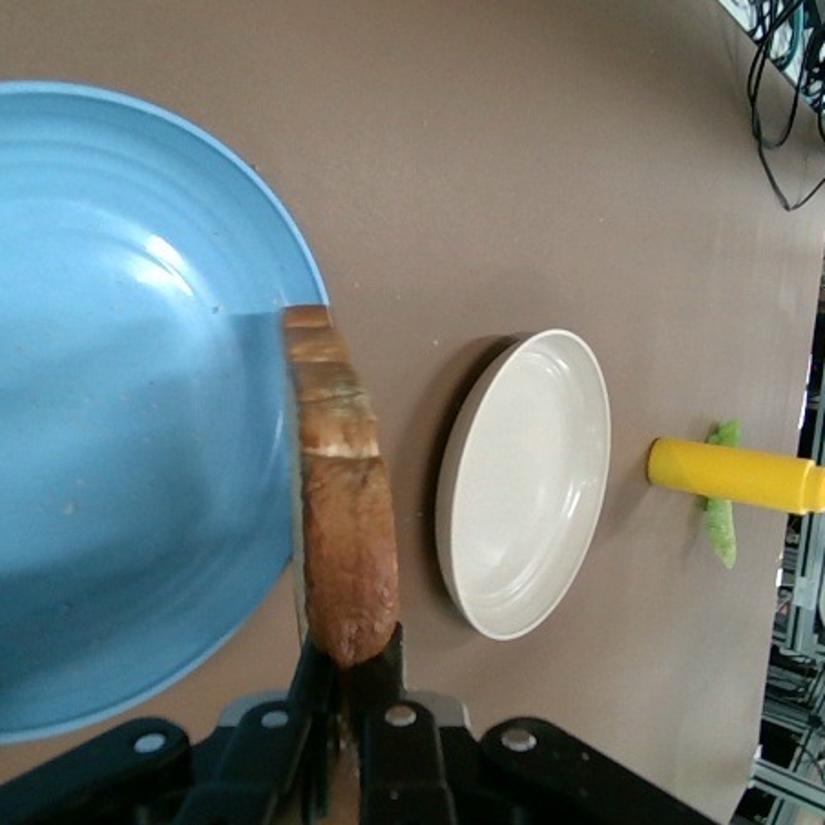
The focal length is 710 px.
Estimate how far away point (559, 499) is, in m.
0.530
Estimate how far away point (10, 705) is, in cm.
22.5
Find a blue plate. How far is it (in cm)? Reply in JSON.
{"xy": [53, 276], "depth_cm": 22.6}
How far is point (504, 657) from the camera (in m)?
0.519
